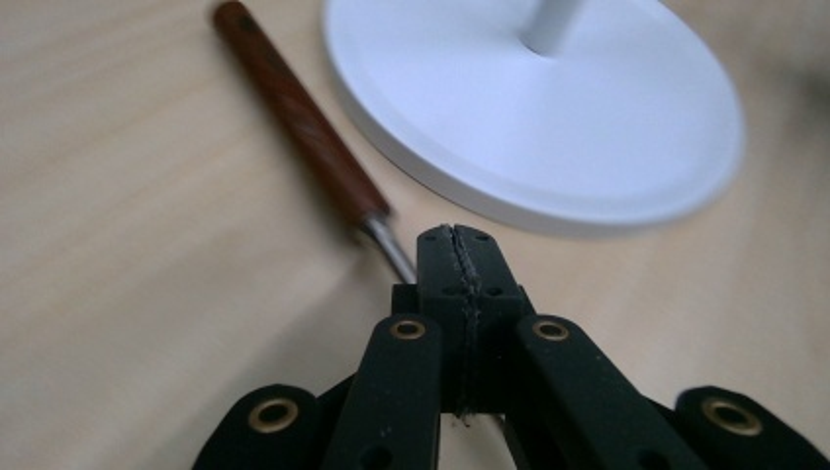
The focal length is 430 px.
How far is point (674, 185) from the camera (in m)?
0.18
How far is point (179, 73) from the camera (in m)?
0.18
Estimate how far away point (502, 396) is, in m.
0.08
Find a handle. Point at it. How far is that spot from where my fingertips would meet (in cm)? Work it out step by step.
Where the fingertips would meet: pixel (453, 259), depth ≈ 11.2 cm
Handle: pixel (304, 122), depth ≈ 15.1 cm
Ahead = object depth − fingertip depth = 15.1 − 11.2 = 3.9 cm
Right of the fingertips ≈ -4.9 cm
Down from the fingertips ≈ -4.7 cm
Distance = √(ahead² + right² + down²) = √(3.9² + (-4.9)² + (-4.7)²) = 7.8 cm
